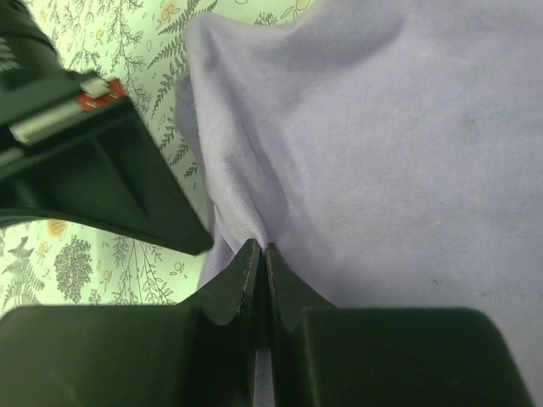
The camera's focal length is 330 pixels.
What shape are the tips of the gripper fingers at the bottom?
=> They taper to narrow points that meet in the middle.
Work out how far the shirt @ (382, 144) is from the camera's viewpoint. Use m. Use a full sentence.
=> In this image, the depth of the shirt @ (382, 144) is roughly 0.151m.
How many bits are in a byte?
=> Eight bits
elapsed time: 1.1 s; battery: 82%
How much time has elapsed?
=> The elapsed time is 1.1 s.
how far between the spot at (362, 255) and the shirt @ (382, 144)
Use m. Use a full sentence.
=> The real-world distance between the spot at (362, 255) and the shirt @ (382, 144) is approximately 0.051m.
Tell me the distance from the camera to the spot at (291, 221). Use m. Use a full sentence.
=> The range from the camera to the spot at (291, 221) is 0.171m.
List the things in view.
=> A lavender cloth, dark gripper fingers, another dark device at the left, and a pale green surface with a plant pattern.
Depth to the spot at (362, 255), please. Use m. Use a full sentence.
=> The camera sees the spot at (362, 255) at a depth of 0.151m.
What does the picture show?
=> A dark gripper is pinching a lavender cloth that lies on a pale green surface patterned with plants.
